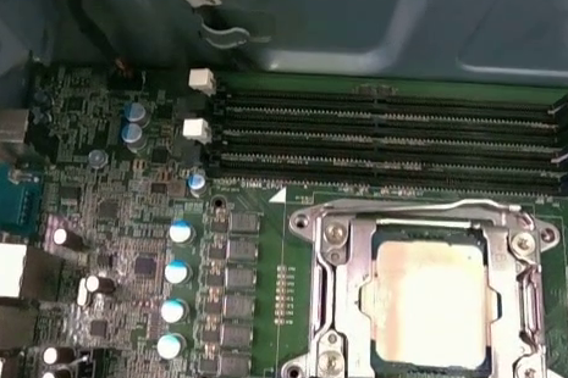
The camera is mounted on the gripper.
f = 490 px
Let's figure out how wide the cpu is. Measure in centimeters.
My estimate is 4.6 centimetres.
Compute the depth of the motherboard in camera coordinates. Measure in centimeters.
Looks like 18.8 centimetres.
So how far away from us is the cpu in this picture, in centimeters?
Around 17.3 centimetres.
